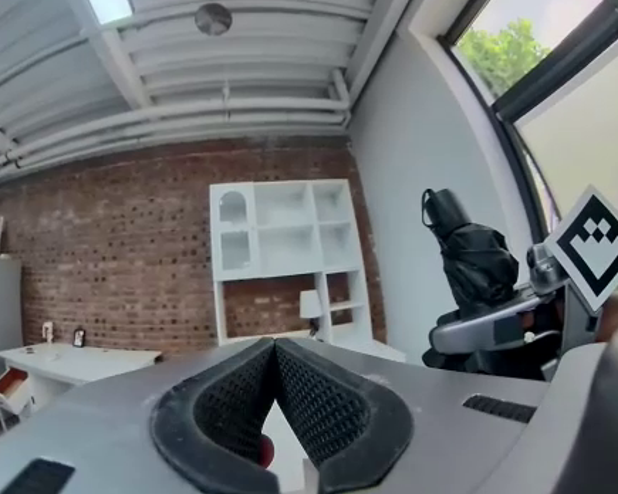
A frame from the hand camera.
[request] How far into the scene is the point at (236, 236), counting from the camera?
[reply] approx. 129 centimetres
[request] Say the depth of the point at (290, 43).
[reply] approx. 121 centimetres
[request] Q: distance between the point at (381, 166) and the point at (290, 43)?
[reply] approx. 118 centimetres
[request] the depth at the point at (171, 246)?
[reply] approx. 143 centimetres
